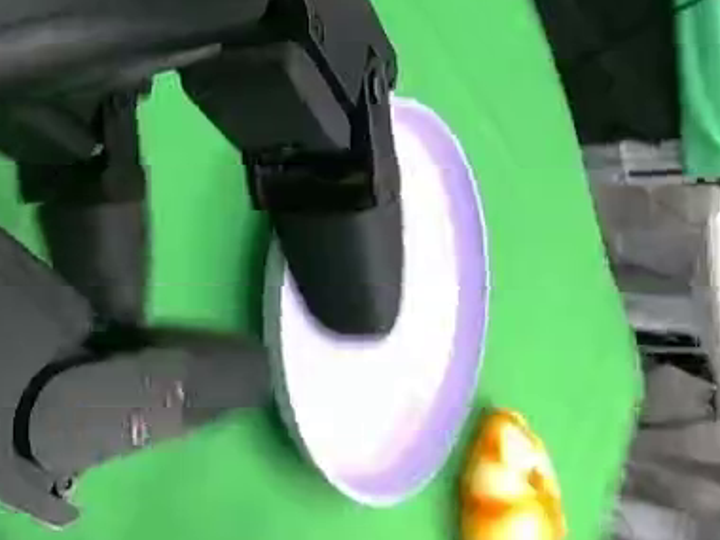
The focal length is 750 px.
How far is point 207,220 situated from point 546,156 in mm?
412

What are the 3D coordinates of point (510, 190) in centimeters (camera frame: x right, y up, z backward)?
(11.1, 6.1, -57.1)

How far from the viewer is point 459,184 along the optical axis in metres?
0.43

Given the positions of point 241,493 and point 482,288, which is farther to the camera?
point 482,288

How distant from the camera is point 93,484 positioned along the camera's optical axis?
0.804ft

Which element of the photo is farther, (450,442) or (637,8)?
(637,8)

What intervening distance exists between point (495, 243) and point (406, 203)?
0.487 ft

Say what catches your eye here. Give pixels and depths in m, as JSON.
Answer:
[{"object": "plate", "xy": [415, 417], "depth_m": 0.419}]

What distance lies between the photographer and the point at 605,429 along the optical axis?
2.531 ft

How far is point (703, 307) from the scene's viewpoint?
1.27 metres

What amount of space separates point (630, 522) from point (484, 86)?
254.4 cm

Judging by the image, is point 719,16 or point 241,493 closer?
point 241,493

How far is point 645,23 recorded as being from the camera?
0.92 m

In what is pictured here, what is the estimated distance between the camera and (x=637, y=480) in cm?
288.9

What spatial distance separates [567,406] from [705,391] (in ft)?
12.20

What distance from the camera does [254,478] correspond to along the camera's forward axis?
0.32 metres

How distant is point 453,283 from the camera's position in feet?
1.48

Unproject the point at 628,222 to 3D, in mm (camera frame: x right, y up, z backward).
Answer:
(1053, 193, -3067)
